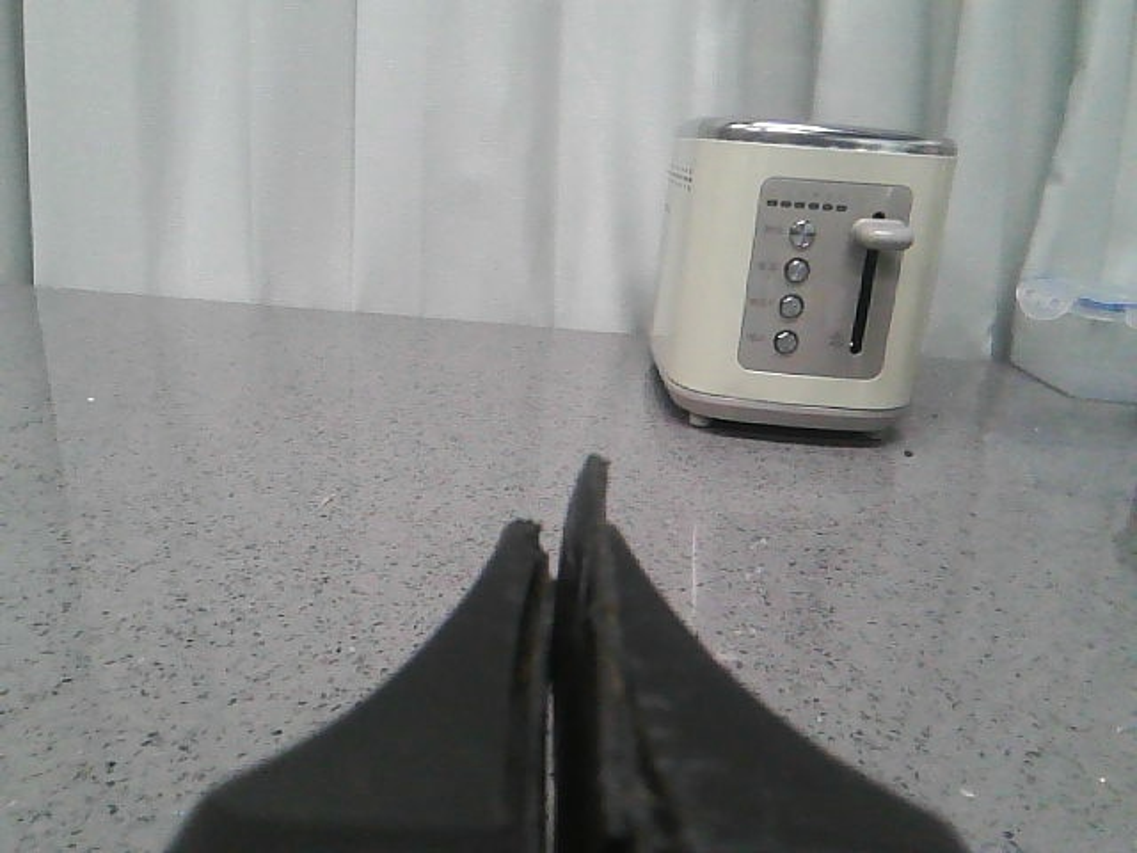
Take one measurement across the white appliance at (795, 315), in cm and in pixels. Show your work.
Physical size ≈ 16.5 cm
Edge pixels: (783, 424), (816, 127)
Size in pixels = √((816 - 783)² + (424 - 127)²) = 299 px
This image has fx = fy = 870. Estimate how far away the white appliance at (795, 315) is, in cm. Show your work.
Distance from the camera = focal length × physical size / size in pixels = 870 × 16.5 / 299 = 48.0 cm
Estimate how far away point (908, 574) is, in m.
0.370
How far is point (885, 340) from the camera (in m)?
0.500
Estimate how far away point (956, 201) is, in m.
0.718
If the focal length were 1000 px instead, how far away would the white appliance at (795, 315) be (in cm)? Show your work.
Distance from the camera = focal length × physical size / size in pixels = 1000 × 16.5 / 299 = 55.2 cm
